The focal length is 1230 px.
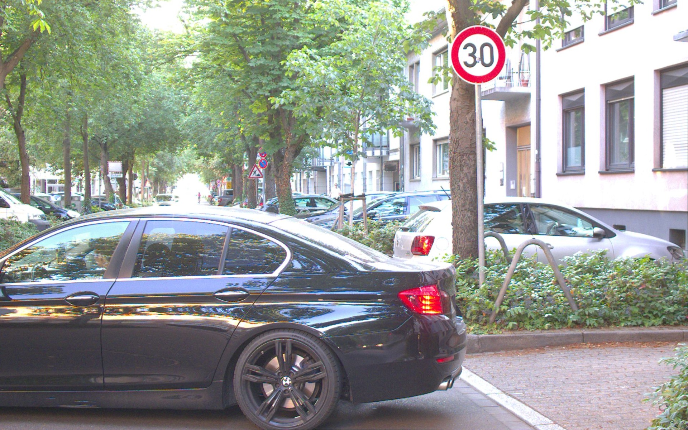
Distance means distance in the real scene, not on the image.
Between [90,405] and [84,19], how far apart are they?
27.0 metres

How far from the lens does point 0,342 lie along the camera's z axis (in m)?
7.93

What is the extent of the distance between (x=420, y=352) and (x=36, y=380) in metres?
2.48

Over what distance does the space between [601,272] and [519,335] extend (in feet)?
7.28

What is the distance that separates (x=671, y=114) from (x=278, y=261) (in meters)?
17.1

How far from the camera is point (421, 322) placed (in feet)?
25.1

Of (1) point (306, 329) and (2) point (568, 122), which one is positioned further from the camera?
(2) point (568, 122)

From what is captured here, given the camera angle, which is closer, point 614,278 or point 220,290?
point 220,290

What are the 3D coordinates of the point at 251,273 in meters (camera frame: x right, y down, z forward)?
(-0.69, 0.48, 9.34)

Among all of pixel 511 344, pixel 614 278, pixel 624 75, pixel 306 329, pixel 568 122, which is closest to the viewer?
pixel 306 329

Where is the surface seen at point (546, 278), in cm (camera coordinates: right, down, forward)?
(229, 75, 1371)

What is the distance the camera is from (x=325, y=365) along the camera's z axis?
7.65 m

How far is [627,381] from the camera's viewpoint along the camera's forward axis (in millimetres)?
9998

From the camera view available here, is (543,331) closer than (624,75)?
Yes

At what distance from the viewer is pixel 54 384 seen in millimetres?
7861

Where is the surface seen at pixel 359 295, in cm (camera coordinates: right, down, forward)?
(11, 53, 766)

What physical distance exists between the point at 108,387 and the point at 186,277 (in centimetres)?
86

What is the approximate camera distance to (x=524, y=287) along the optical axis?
42.7 ft

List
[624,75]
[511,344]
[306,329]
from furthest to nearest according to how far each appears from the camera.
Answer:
1. [624,75]
2. [511,344]
3. [306,329]

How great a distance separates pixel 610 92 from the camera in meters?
26.9

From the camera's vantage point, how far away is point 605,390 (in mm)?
9604

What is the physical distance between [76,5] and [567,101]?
39.6 feet

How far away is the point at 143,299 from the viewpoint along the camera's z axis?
7.78 meters
